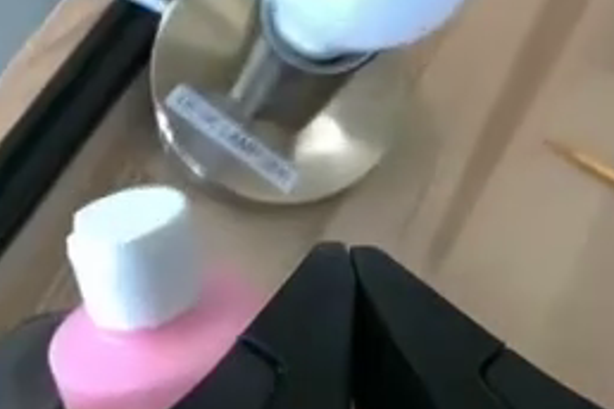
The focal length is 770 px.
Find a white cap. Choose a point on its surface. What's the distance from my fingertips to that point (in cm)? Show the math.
Where the fingertips would meet: at (350, 295), depth ≈ 11.0 cm
White cap: at (134, 248), depth ≈ 15.9 cm
Ahead = object depth − fingertip depth = 15.9 − 11.0 = 4.9 cm
Right of the fingertips ≈ -4.0 cm
Down from the fingertips ≈ -0.1 cm
Straight-line distance = √(ahead² + right² + down²) = √(4.9² + (-4.0)² + (-0.1)²) = 6.3 cm
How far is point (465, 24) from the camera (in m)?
0.33
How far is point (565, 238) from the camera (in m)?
0.30
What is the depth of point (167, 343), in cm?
16.3
